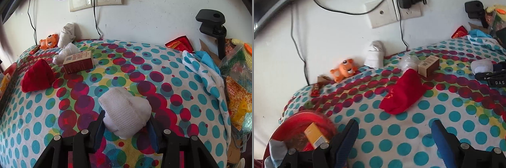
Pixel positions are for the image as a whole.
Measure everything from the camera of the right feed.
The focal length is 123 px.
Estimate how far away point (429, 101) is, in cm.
25.0
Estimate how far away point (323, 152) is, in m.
0.063
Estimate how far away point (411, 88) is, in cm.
23.3
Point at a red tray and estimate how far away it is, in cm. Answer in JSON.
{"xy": [296, 119], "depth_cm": 26.0}
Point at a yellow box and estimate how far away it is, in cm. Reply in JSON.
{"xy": [315, 135], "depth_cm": 17.9}
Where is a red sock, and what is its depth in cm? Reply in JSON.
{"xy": [404, 93], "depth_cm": 22.4}
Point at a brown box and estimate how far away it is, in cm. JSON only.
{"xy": [428, 65], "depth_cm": 29.5}
